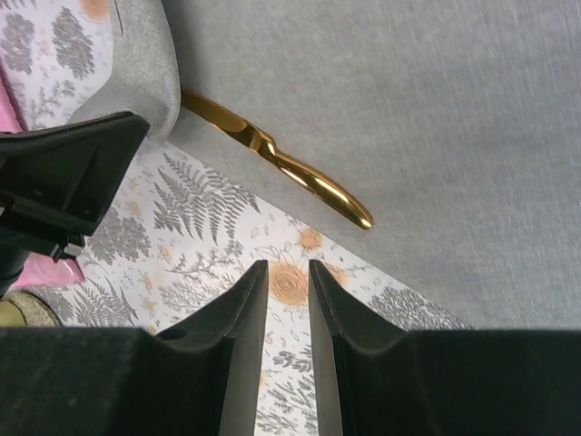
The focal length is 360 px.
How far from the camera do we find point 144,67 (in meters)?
0.26

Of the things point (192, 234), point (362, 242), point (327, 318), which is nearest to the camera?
point (327, 318)

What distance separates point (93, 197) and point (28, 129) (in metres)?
0.29

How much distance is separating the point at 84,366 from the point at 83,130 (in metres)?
0.24

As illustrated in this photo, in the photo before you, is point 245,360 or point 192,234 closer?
point 245,360

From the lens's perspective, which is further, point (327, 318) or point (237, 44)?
point (237, 44)

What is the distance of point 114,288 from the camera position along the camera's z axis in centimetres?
46.9

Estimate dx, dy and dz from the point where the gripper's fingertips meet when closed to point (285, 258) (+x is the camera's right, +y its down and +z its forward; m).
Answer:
(-0.003, 0.014, 0.176)

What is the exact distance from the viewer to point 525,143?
0.21 m

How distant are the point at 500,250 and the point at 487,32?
0.14 m

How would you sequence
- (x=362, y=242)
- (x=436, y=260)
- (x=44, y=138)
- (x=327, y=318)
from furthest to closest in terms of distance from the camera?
(x=362, y=242) → (x=436, y=260) → (x=44, y=138) → (x=327, y=318)

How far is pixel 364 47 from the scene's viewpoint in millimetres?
232

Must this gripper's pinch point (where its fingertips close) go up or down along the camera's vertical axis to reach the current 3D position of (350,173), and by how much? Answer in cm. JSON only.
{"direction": "up", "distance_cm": 5.6}

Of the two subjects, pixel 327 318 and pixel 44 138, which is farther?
pixel 44 138

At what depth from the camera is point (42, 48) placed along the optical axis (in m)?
0.37

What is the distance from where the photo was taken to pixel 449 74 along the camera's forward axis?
0.22 meters

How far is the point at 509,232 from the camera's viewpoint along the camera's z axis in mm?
233

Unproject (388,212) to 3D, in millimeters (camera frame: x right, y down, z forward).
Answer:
(72, -7, 264)

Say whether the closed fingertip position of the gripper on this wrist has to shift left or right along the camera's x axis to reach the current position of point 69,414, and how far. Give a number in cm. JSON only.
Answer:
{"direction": "left", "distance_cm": 1.7}

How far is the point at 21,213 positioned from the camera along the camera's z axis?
215 millimetres

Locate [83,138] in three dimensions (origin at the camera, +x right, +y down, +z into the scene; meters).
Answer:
(-0.134, -0.054, 0.228)

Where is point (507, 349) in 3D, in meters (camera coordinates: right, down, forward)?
(0.020, 0.012, 0.033)

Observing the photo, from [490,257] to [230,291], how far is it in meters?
0.21

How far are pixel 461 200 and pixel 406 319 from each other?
0.360 feet

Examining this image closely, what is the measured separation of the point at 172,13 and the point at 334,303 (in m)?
0.29

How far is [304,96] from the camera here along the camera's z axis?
10.28 inches

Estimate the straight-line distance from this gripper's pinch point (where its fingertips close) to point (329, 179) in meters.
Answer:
0.14
